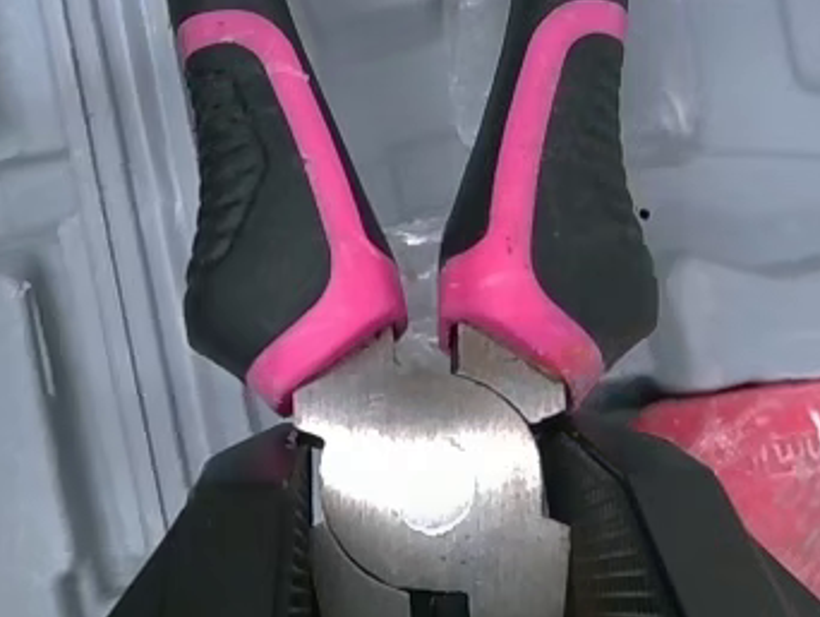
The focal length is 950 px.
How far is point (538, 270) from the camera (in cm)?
8.6
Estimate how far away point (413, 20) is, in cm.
14.8
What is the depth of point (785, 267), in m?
0.14
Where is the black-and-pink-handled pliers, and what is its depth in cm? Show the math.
Position in the image: (439, 548)
Endpoints: (215, 361), (643, 336)
Size in the image = √((643 − 215)² + (361 − 336)²) = 429 px
Physical size ≈ 4.1 cm
Depth = focal length × physical size / size in the image = 950 × 4.1 / 429 = 9.1 cm
